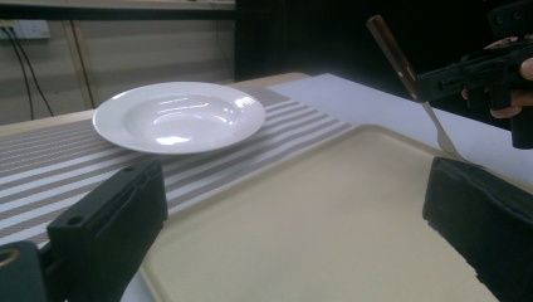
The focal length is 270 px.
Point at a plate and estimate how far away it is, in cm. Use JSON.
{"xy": [176, 117], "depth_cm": 39.9}
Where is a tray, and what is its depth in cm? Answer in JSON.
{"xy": [316, 233], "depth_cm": 24.2}
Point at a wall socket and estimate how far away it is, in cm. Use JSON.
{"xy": [30, 28], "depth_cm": 107.6}
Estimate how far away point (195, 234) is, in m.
0.227
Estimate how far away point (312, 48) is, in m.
1.230
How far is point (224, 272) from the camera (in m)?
0.201
